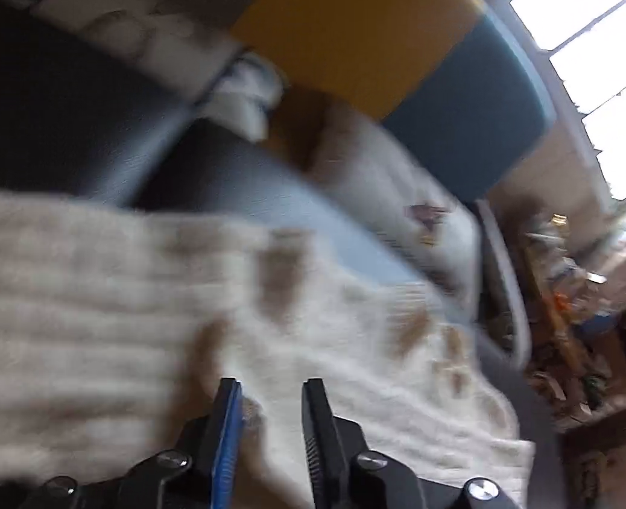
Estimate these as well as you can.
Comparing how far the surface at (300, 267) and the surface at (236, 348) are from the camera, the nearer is the surface at (236, 348).
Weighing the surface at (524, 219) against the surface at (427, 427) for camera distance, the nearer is the surface at (427, 427).
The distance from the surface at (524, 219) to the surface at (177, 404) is 57.0 inches.
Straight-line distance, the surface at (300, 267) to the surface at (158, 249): 3.1 inches.
